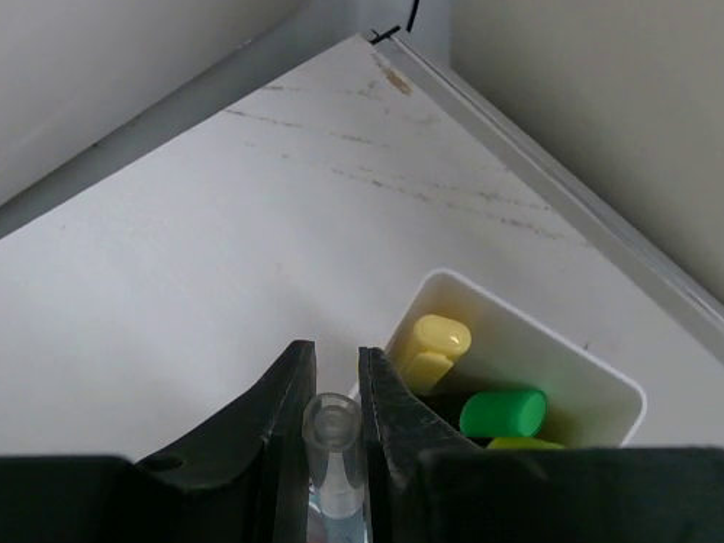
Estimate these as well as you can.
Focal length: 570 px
Which is nearer to us in this shot, the spot at (469, 315) or the spot at (617, 257)?

spot at (469, 315)

Pick the farther one: the spot at (341, 449) or the spot at (124, 238).

spot at (124, 238)

What distance separates the spot at (290, 115) from the camera (cm)? Just the number.

41.9

